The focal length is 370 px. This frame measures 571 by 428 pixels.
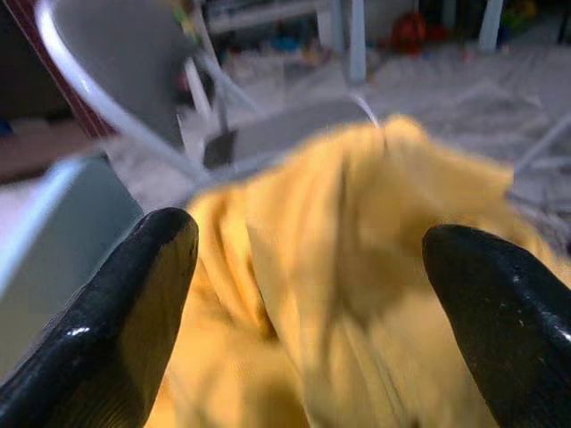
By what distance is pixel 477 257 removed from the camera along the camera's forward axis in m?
0.079

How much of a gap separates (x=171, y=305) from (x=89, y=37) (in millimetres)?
497

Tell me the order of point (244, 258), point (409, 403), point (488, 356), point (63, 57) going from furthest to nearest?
point (63, 57)
point (244, 258)
point (409, 403)
point (488, 356)

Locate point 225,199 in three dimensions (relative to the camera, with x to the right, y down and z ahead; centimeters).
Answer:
(-4.1, -0.9, 24.0)

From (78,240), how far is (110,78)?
0.216 metres

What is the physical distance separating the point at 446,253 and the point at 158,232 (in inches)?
2.79

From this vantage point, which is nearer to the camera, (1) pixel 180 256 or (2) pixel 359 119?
(1) pixel 180 256

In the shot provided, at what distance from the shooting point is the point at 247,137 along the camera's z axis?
828 mm

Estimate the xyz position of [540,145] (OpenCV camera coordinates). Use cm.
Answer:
(60.7, -16.0, 85.7)

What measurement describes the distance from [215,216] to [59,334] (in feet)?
0.547

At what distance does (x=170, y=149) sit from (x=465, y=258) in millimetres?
420

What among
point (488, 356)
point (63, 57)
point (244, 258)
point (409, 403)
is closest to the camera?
point (488, 356)

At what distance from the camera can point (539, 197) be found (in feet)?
3.382

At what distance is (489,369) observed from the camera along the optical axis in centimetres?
7.5

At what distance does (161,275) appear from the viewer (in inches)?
2.98

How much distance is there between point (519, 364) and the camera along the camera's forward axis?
65 millimetres

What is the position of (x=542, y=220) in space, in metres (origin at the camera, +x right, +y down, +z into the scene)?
(0.695, 0.022, 0.975)

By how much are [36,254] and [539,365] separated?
0.320m

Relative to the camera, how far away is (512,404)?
68mm

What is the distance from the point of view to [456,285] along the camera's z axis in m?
0.087

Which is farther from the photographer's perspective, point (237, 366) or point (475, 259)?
point (237, 366)

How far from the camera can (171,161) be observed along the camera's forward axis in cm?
45.6

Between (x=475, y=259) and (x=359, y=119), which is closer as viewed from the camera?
(x=475, y=259)
